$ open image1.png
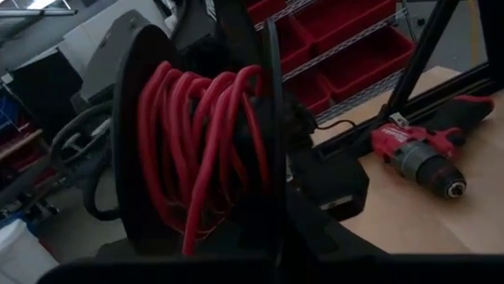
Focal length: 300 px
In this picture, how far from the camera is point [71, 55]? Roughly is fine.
4.4 metres
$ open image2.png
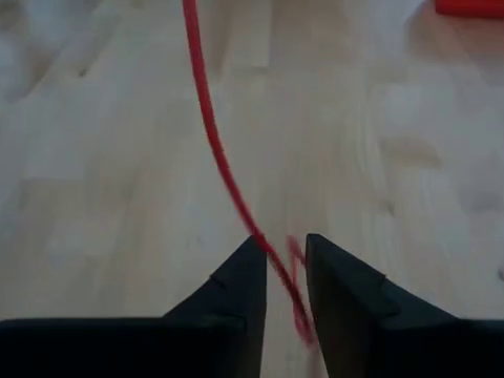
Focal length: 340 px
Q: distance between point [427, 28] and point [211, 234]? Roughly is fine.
0.3 metres
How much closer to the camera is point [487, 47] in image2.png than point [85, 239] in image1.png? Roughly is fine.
2.4 metres
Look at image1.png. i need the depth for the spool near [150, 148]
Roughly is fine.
0.1 metres
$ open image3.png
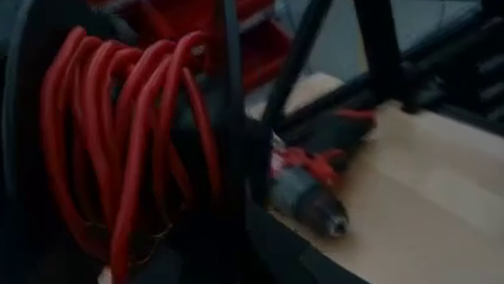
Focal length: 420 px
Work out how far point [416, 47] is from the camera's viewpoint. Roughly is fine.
0.7 metres
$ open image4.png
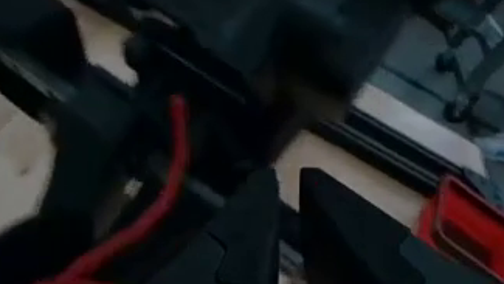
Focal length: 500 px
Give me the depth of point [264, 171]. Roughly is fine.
0.1 metres
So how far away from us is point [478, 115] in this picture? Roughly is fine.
2.7 metres
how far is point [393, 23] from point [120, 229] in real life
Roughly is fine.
0.1 metres
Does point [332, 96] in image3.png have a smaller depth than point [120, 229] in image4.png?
no
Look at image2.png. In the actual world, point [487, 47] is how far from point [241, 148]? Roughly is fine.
0.3 metres
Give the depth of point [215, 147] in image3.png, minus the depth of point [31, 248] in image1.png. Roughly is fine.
-1.9 metres
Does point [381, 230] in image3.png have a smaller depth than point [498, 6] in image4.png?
yes
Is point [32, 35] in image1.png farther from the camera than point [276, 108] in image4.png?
yes
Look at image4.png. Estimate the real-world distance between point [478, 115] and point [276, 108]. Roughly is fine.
2.8 metres
